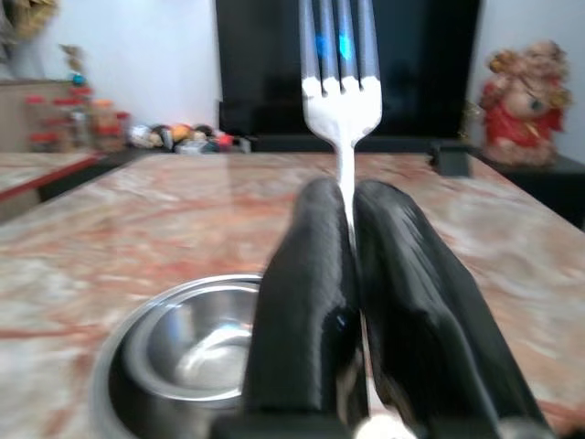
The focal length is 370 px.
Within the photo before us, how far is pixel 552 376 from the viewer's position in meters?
0.273

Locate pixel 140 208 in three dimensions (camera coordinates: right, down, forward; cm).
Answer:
(-25.5, -1.2, 62.1)

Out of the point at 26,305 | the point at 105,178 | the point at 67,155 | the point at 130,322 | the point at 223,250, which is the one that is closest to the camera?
the point at 130,322

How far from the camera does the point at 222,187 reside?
0.716 m

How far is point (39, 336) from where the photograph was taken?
33.0cm

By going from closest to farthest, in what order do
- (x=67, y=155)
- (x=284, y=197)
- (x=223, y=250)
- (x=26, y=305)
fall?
(x=26, y=305), (x=223, y=250), (x=284, y=197), (x=67, y=155)

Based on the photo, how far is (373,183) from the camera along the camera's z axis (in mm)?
88

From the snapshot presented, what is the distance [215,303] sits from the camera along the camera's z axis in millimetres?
309

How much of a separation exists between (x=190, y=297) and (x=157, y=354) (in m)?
0.054

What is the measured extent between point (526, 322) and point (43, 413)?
39.9 cm

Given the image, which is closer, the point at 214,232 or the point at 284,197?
the point at 214,232

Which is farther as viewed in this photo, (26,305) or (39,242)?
(39,242)

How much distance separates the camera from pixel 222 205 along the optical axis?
0.628m

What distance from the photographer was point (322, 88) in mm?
120

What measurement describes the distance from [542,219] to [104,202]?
723 mm

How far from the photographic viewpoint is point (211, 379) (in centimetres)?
26.7

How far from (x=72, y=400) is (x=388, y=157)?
81.3 cm

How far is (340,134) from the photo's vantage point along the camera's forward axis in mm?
117

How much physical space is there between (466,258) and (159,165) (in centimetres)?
73.2

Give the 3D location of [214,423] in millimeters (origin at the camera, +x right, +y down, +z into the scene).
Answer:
(-11, 29, 51)

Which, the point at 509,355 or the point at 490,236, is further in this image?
the point at 490,236

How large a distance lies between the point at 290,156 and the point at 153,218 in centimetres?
45.5

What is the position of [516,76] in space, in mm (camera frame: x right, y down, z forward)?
(885, -542, 1400)
